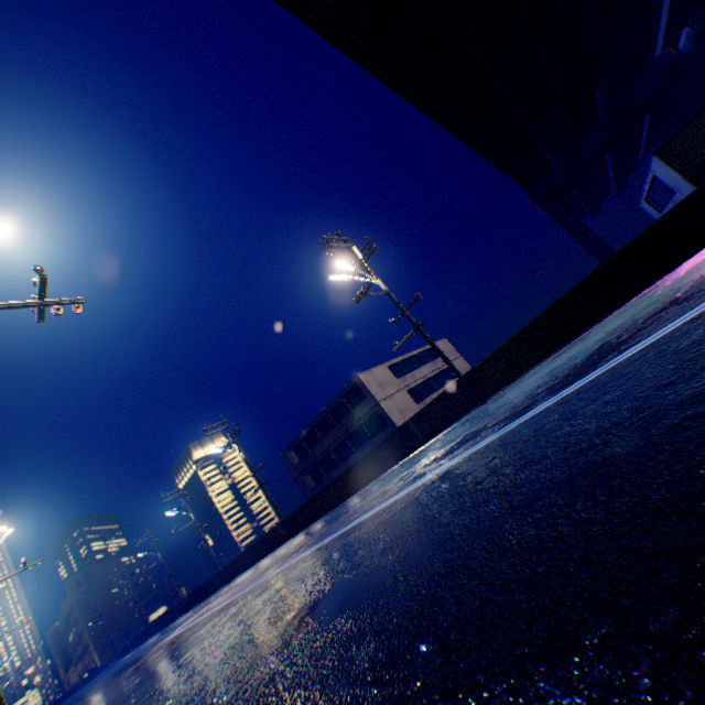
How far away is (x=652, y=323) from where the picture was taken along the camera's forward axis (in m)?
5.43

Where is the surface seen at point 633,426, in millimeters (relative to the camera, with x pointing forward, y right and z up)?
(2617, 2090, -552)

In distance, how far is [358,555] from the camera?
511 centimetres

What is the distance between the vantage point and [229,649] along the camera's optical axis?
18.0 feet

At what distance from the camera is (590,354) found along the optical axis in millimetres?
6812

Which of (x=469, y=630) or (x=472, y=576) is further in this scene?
(x=472, y=576)

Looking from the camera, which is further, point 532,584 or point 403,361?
point 403,361

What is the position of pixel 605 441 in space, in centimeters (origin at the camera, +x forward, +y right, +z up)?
(274, 197, -69)

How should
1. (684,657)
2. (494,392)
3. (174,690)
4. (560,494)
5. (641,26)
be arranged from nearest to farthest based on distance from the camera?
1. (684,657)
2. (560,494)
3. (174,690)
4. (494,392)
5. (641,26)

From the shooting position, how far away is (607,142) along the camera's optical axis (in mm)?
37656

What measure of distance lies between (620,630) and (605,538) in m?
0.58

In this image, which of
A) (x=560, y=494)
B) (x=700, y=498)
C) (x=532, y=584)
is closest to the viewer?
(x=700, y=498)

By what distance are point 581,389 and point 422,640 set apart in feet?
13.3

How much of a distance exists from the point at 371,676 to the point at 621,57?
38798 millimetres

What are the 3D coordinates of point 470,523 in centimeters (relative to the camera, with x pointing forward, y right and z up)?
(315, 106, -153)

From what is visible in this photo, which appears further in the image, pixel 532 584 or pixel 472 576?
pixel 472 576

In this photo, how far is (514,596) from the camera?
5.91 feet

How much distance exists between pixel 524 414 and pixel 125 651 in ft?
275

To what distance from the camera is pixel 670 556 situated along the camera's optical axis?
1363mm

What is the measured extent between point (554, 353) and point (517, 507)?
10868 mm

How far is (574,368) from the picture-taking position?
666 cm

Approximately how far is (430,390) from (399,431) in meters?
21.9

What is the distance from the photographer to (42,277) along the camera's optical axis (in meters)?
5.46
